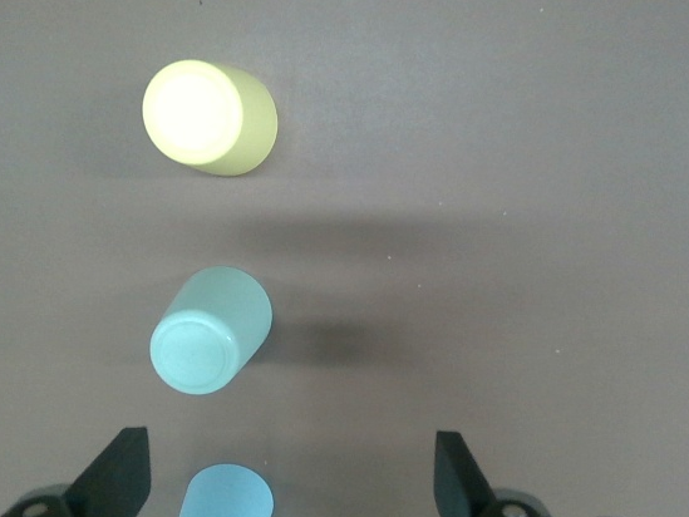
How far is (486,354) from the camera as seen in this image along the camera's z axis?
38.4cm

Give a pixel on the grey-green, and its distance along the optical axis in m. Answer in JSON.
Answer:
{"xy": [210, 334], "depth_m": 0.289}

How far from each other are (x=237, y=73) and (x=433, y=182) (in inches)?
6.08

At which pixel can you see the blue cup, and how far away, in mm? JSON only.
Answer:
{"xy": [222, 513], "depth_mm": 355}

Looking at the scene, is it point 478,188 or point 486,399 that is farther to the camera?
point 486,399

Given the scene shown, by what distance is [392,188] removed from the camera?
1.171ft

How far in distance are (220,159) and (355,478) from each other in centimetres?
28.5

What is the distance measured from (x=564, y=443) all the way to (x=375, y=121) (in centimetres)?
30.0

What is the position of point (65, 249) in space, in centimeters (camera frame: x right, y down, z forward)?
(-21.4, -0.7, 36.4)

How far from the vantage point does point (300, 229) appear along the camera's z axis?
36.3 cm

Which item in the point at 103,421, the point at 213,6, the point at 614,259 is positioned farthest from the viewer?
the point at 103,421

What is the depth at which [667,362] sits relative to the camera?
0.39 meters

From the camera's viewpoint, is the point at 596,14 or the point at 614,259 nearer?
the point at 596,14

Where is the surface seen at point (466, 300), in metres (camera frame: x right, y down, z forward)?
(0.093, 0.032, 0.374)

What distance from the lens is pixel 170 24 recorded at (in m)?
0.33

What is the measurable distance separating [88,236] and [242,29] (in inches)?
7.51

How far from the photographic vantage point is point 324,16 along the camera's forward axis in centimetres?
33.3

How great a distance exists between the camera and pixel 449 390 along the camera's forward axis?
0.39 meters

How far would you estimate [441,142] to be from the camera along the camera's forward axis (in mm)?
350
